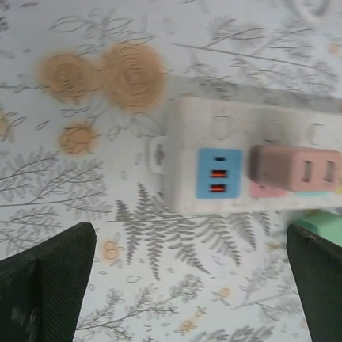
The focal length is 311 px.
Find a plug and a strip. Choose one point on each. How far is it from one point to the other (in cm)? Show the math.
Plug: at (294, 168), depth ≈ 18.0 cm
Strip: at (198, 139), depth ≈ 20.3 cm
Gap in the image plane ≈ 5.9 cm
Depth gap = 20.3 − 18.0 = 2.3 cm
Straight-line distance = √(gap in the image plane² + depth gap²) = √(5.9² + 2.3²) = 6.3 cm
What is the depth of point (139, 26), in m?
0.21
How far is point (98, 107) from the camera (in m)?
0.20
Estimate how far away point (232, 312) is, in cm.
27.6
